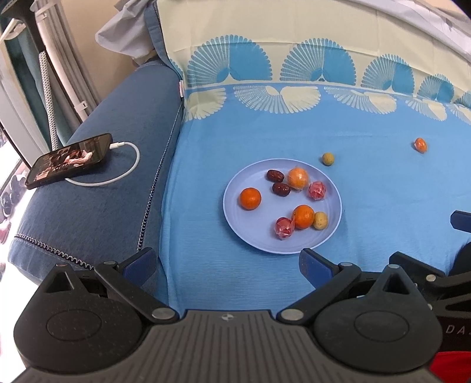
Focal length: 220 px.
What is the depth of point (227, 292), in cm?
28.3
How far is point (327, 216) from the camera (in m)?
0.329
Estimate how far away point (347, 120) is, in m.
0.501
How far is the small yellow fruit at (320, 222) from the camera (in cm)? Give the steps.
Physical size: about 2.9 cm
Edges: (319, 230), (322, 211)
Size in the image = sqrt((322 - 319)^2 + (230 - 211)^2) = 19 px
Depth = focal length * physical size / size in the image = 220 * 2.9 / 19 = 33.6 cm
